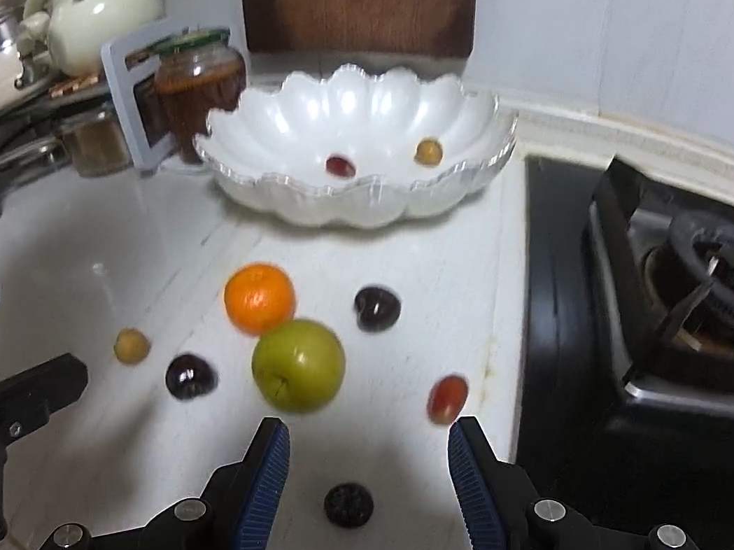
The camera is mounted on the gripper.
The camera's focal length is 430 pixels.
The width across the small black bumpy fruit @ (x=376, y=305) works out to 2.7 cm.
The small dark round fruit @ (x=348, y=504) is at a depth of 18.0 cm.
